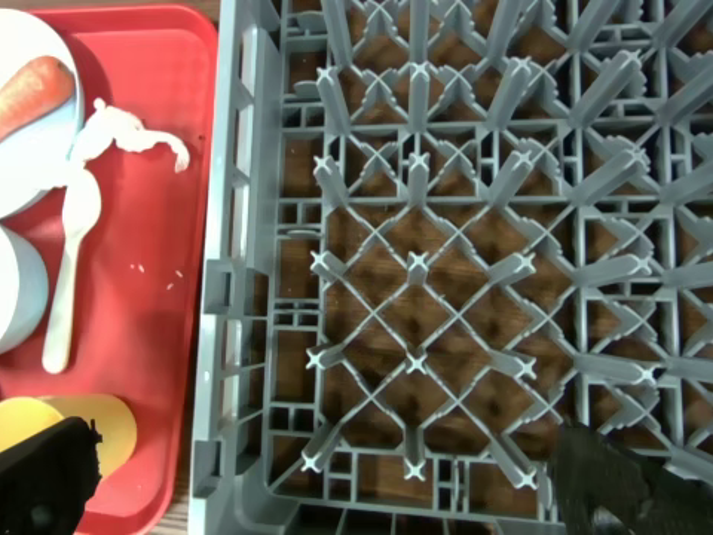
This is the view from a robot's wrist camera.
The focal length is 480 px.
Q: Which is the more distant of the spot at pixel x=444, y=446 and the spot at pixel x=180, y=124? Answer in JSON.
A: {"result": "spot at pixel x=180, y=124"}
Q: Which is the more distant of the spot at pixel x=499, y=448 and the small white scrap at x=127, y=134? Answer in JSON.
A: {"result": "small white scrap at x=127, y=134"}
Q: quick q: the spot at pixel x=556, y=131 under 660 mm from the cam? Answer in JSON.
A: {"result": true}
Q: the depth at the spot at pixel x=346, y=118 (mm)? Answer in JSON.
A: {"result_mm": 330}
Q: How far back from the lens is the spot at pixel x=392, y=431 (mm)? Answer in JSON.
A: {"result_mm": 324}
